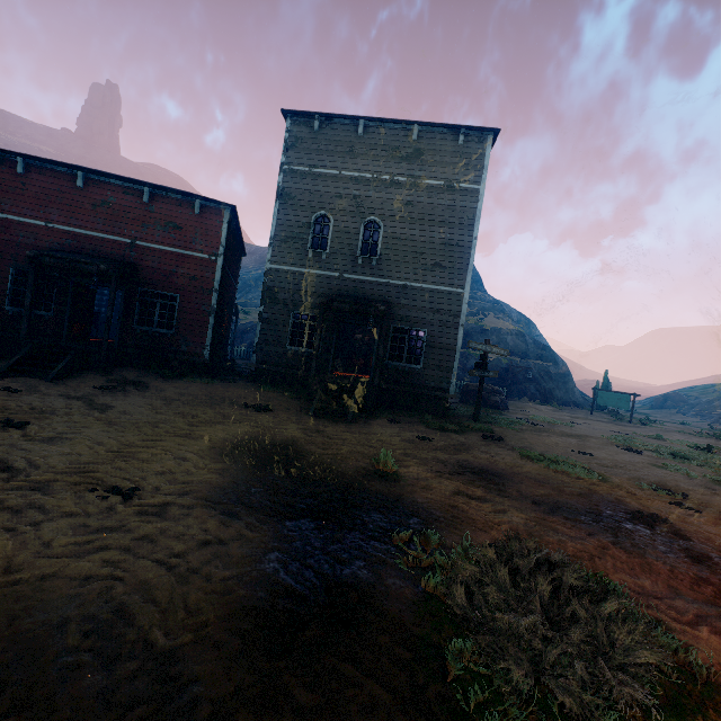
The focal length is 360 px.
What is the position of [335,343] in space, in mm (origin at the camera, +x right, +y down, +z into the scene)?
(-998, -687, 14188)

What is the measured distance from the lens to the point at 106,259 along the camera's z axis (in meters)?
12.6

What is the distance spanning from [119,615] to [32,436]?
4718 mm

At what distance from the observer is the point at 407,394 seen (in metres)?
14.1

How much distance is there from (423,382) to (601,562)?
978 cm

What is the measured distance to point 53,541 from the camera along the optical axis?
3.05 meters

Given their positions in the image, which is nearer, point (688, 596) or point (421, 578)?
point (421, 578)

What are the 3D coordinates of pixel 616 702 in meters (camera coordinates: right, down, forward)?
(1.66, 2.22, 2.34)

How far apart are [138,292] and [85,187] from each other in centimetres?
404

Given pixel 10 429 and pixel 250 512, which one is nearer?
pixel 250 512

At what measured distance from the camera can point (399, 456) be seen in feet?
24.9

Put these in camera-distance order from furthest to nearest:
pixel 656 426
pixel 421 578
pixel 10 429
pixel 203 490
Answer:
pixel 656 426
pixel 10 429
pixel 203 490
pixel 421 578

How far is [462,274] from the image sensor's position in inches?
544

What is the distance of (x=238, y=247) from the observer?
19.2m

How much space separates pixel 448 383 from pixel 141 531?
38.8ft

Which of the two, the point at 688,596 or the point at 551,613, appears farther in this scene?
the point at 688,596

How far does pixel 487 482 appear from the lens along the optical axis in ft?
22.1

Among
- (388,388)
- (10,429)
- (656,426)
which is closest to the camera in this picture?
(10,429)

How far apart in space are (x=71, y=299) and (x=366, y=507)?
1400cm

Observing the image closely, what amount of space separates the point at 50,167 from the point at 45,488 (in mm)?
14146

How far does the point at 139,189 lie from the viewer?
1347 cm

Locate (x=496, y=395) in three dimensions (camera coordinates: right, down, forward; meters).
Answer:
(8.04, 2.10, 21.34)

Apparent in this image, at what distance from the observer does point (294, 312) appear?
14.5 metres
